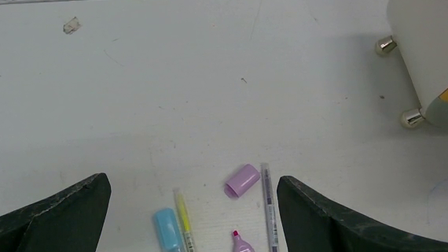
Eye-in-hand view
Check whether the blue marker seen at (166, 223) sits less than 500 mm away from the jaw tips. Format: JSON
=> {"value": true}
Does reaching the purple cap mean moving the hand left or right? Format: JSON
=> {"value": "right"}
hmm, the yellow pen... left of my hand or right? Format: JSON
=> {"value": "left"}
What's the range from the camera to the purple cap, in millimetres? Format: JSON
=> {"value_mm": 371}
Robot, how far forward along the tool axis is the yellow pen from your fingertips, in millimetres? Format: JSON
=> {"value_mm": 103}
